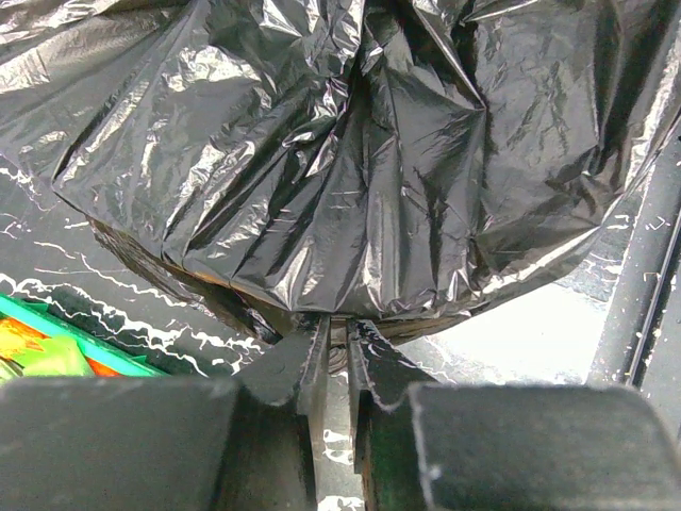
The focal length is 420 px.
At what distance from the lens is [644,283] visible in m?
0.38

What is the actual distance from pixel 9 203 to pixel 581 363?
2.034ft

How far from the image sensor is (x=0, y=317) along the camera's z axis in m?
0.40

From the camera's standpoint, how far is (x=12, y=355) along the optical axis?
0.38 m

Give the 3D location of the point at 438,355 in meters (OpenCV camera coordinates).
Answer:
(0.091, 0.090, 0.388)

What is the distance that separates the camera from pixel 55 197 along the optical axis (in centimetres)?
45.6

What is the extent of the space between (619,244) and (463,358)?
18.2cm

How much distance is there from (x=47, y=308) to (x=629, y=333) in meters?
0.58

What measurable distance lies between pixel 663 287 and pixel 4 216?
2.245ft

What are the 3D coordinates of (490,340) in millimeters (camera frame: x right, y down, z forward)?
(138, 75, 385)

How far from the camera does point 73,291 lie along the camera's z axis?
1.437ft

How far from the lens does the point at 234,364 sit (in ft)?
1.34

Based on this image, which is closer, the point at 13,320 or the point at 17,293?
the point at 13,320

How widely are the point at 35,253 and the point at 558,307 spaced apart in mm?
543

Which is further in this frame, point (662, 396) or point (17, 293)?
point (17, 293)

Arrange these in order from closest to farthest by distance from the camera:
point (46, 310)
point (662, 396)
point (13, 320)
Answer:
1. point (662, 396)
2. point (13, 320)
3. point (46, 310)

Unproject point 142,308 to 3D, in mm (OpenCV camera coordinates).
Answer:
(-207, 50, 427)

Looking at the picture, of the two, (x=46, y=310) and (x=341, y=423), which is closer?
(x=341, y=423)

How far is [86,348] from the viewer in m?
0.36

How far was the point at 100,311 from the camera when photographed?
431 millimetres

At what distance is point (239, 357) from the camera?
40.8 centimetres

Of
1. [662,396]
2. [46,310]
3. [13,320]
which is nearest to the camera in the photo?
[662,396]

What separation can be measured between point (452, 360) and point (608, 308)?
0.15 meters
